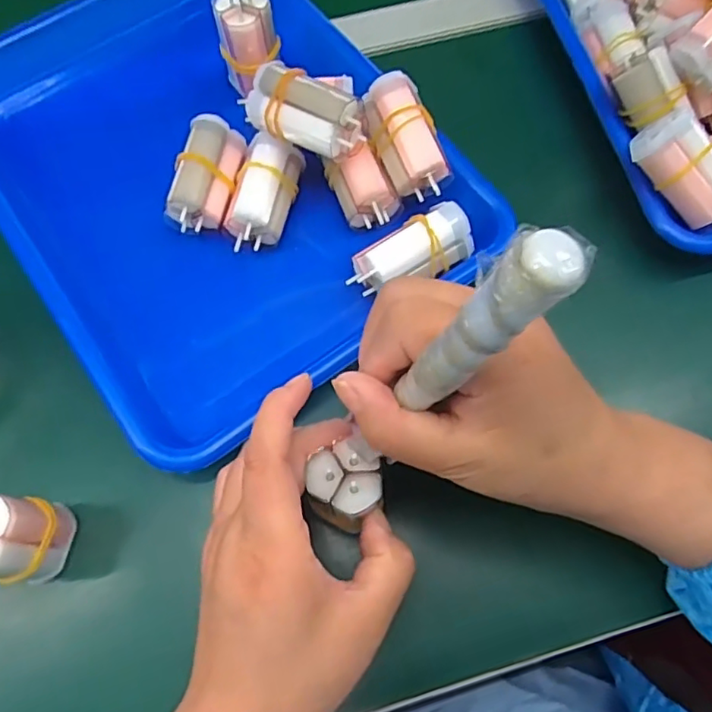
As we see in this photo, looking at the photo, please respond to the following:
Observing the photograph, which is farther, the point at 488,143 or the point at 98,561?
the point at 488,143

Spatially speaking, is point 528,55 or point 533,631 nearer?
point 533,631

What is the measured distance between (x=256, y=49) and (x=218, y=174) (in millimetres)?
89

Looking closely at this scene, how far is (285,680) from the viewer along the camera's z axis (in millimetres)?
219

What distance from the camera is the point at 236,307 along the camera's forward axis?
361 millimetres

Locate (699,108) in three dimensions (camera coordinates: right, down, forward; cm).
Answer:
(21.3, -15.3, 36.0)

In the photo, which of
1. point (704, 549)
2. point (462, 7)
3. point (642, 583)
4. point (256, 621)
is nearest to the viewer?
point (256, 621)

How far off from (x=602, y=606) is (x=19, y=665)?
296 millimetres

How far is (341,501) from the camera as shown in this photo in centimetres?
25.2

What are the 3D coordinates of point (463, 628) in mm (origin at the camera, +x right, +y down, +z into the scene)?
(59, 149, 318)

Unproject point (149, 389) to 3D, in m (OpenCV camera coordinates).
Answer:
(-0.116, 0.019, 0.327)

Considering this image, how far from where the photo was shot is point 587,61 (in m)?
0.378

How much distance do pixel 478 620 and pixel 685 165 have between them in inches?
10.86

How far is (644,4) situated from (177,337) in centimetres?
37.6

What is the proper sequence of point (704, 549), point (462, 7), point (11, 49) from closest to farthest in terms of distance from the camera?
1. point (704, 549)
2. point (11, 49)
3. point (462, 7)

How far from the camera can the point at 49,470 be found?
34.7cm

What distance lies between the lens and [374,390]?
8.69 inches

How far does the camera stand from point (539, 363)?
0.208 metres

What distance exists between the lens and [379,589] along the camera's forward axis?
239mm

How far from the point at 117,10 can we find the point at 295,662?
453 mm

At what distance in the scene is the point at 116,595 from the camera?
12.72 inches

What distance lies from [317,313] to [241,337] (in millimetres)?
49

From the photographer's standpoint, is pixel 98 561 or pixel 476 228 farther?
pixel 476 228
